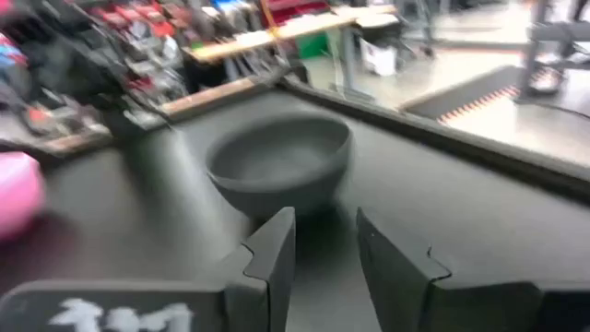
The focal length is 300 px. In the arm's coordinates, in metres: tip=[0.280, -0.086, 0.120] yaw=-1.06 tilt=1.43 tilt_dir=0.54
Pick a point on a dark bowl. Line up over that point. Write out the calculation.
Dark bowl: at (277, 165)
Where the gripper would land: below the image
Error right in the image ≈ -0.052 m
Error up in the image ≈ 0.228 m
Image right, in the arm's axes = (cos(yaw), sin(yaw)) = (cos(-1.06), sin(-1.06)) = (0.489, -0.872)
Image up, in the arm's axes = (-sin(yaw), cos(yaw)) = (0.872, 0.489)
Move = error right × image right + error up × image up = -0.052 × (0.489, -0.872) + 0.228 × (0.872, 0.489) = (0.173, 0.157) m
Goal = tip + move = (0.280, -0.086) + (0.173, 0.157) = (0.453, 0.071) m
Distance to move = √(0.173² + 0.157²) = 0.234 m
Lined up to begin with (within 0.02 m)? 0.234 ≥ 0.02, so no
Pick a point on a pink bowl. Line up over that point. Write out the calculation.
Pink bowl: at (21, 179)
Where the gripper would land: below the image
Error right in the image ≈ -0.380 m
Error up in the image ≈ 0.235 m
Image right, in the arm's axes = (cos(yaw), sin(yaw)) = (cos(-1.06), sin(-1.06)) = (0.489, -0.872)
Image up, in the arm's axes = (-sin(yaw), cos(yaw)) = (0.872, 0.489)
Move = error right × image right + error up × image up = -0.380 × (0.489, -0.872) + 0.235 × (0.872, 0.489) = (0.019, 0.446) m
Goal = tip + move = (0.280, -0.086) + (0.019, 0.446) = (0.299, 0.360) m
Distance to move = √(0.019² + 0.446²) = 0.446 m
Lined up to begin with (within 0.02 m)? 0.446 ≥ 0.02, so no
